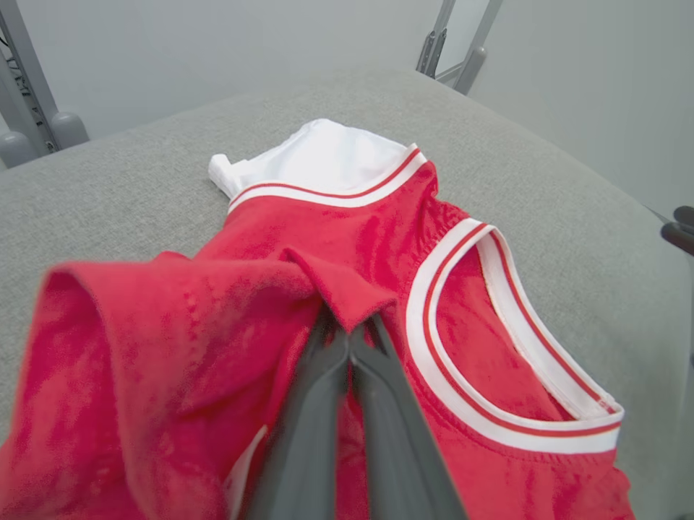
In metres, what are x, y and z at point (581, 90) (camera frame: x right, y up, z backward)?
(0.588, 0.427, -0.873)

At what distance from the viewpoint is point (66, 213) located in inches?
8.99

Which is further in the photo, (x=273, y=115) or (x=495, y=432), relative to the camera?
(x=273, y=115)

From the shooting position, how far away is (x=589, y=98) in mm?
872

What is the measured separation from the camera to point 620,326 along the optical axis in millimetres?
267

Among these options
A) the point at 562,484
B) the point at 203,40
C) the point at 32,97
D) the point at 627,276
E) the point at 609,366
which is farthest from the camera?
the point at 203,40

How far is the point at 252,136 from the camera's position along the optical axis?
319 millimetres

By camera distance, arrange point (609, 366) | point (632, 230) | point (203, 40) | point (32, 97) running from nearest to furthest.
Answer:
1. point (609, 366)
2. point (632, 230)
3. point (32, 97)
4. point (203, 40)

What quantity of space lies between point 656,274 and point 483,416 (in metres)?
0.272

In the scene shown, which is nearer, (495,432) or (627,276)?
(495,432)

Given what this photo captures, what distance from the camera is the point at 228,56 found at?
0.636 metres

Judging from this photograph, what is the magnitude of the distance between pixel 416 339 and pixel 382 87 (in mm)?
354

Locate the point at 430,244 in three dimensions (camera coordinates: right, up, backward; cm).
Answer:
(5.5, 1.1, -23.5)

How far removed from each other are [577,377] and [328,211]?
18.0 centimetres

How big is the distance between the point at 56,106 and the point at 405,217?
53.2cm

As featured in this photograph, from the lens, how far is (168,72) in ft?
1.883

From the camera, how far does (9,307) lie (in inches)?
7.04

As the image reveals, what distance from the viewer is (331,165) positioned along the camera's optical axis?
26.0cm

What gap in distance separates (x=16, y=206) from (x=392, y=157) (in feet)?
0.829

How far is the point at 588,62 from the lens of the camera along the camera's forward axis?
83.6cm

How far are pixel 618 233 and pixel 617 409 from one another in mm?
229

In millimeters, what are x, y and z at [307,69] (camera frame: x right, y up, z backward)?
(-86, 416, -786)

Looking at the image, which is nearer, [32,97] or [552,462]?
[552,462]
